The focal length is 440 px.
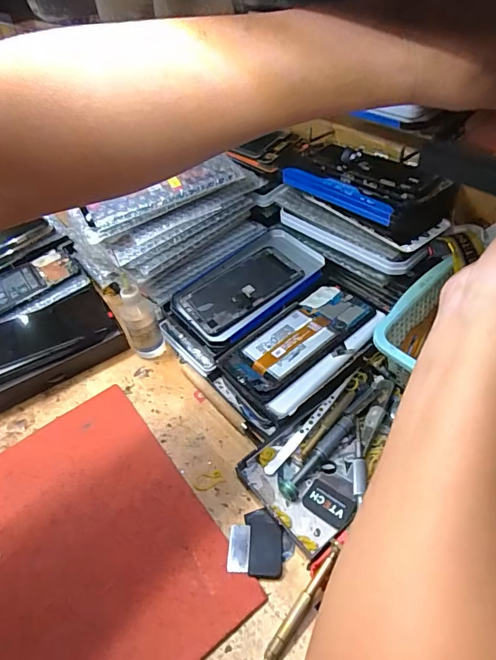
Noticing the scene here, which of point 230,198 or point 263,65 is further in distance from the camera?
point 230,198

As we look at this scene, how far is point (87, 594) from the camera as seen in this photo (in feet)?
1.094

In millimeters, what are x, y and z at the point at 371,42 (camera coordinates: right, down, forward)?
(64, -149, 226)

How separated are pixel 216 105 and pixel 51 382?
1.183 ft

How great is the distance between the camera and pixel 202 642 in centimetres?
30.9

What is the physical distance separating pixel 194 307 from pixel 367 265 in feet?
0.644

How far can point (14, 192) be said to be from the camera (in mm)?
229

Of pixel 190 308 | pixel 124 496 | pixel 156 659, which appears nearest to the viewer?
pixel 156 659

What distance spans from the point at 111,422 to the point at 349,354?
249mm

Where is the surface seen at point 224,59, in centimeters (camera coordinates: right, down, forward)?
(-1.2, -13.7, 21.9)

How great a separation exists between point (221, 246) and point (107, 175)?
0.297 metres

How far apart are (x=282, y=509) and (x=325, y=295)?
0.231 meters

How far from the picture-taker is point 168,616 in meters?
0.321

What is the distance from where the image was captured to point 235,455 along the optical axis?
0.410 m

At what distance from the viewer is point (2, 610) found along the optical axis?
332 millimetres

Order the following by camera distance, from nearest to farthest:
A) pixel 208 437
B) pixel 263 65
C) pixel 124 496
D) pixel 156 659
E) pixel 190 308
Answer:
pixel 263 65 < pixel 156 659 < pixel 124 496 < pixel 208 437 < pixel 190 308

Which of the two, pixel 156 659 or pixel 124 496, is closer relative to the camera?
pixel 156 659

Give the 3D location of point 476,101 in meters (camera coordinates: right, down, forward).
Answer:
(0.134, -0.134, 0.257)

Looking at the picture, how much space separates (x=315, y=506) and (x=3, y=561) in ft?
0.846

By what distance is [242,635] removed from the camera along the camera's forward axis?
31.5cm

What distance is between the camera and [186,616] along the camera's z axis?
321 mm

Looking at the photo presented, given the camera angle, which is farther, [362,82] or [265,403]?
[265,403]

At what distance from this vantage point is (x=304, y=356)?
0.434 meters
